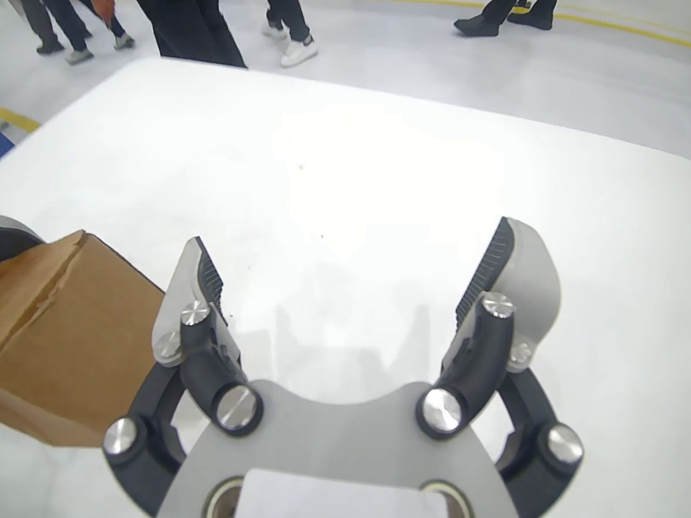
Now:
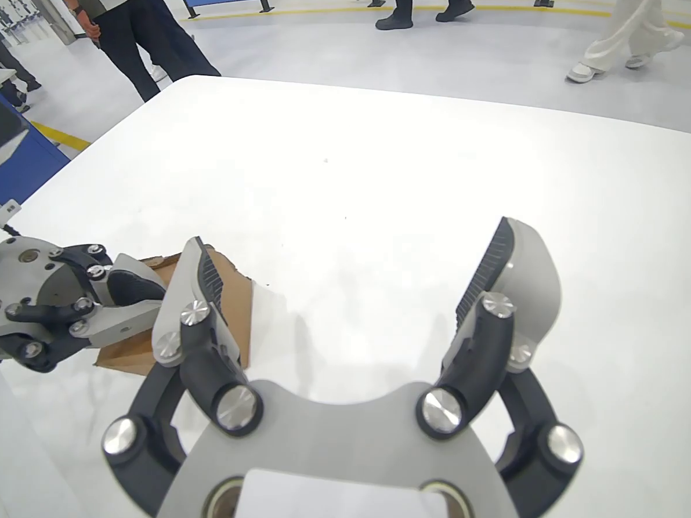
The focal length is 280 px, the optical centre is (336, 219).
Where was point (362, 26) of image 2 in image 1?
[343, 15]
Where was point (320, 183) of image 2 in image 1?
[302, 189]
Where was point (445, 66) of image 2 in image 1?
[424, 61]
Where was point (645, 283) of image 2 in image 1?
[637, 308]
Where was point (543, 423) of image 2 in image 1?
on the gripper
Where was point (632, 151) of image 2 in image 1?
[621, 166]
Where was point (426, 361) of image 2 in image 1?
hidden
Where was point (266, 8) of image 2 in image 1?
out of view
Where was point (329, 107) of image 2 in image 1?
[312, 102]
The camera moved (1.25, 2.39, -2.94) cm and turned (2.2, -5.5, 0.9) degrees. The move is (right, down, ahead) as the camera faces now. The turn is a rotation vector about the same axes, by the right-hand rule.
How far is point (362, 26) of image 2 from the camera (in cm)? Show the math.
In image 1: (343, 15)
Lens distortion: small
Without the rotation = (343, 15) rotated by (-2.2, 5.5, -0.9) degrees = (366, 30)
Shift in x = 366 − 362 = 4 px, too small to triangulate
Depth by eye ≈ 239.1 cm
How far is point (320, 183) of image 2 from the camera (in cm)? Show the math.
In image 1: (302, 189)
Lens distortion: small
Without the rotation = (302, 189) rotated by (-2.2, 5.5, -0.9) degrees = (329, 200)
Shift in y = 200 − 183 = 17 px
Pixels from centre = 200 − 219 = -19 px
Depth = (focal length × move down − pixels from centre × move ahead) ÷ shift = (280 × 2.39 − (-19) × (-2.94)) ÷ 17 = (669.2 − 55.86) ÷ 17 = 613.34 ÷ 17 = 36.1 cm
